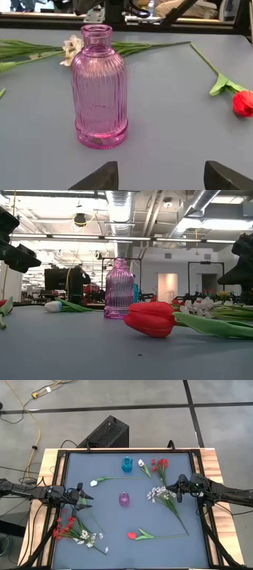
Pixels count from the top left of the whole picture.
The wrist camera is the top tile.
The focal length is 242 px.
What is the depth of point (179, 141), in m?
0.311
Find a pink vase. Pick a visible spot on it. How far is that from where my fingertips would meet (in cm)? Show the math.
Where the fingertips would meet: pixel (161, 173), depth ≈ 11.0 cm
Pink vase: pixel (97, 89), depth ≈ 24.7 cm
Forward = object depth - fingertip depth = 24.7 - 11.0 = 13.7 cm
Right of the fingertips ≈ -5.3 cm
Down from the fingertips ≈ -6.2 cm
Distance = sqrt(forward^2 + right^2 + down^2) = sqrt(13.7^2 + (-5.3)^2 + (-6.2)^2) = 15.9 cm
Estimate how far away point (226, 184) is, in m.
0.083
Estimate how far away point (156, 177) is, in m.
0.262
